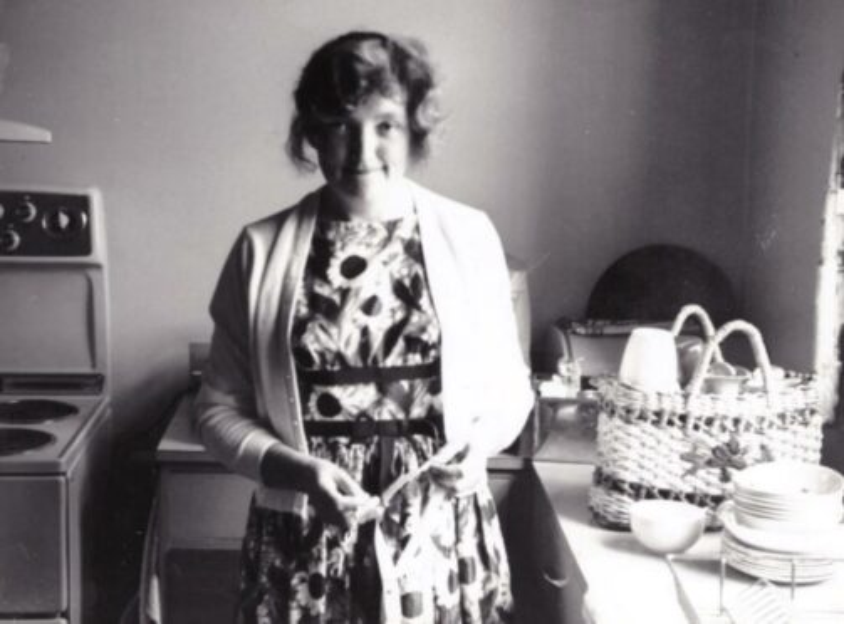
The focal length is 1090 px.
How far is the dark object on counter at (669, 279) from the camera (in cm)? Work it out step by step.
Opposite edges: (587, 301), (737, 303)
Actual size ≈ 33.7 cm
Size in the image = sqrt((737 - 587)^2 + (303 - 301)^2) = 150 px
Depth = focal length * actual size / size in the image = 1090 * 33.7 / 150 = 244.9 cm
